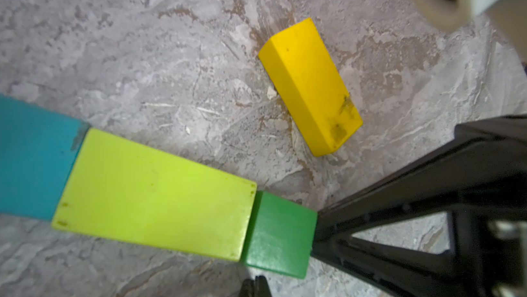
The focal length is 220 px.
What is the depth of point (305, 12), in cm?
12.8
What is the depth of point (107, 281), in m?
0.076
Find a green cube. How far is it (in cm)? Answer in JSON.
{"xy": [279, 236], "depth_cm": 8.9}
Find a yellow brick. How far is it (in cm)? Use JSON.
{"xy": [311, 85], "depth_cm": 10.5}
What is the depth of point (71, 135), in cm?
6.4
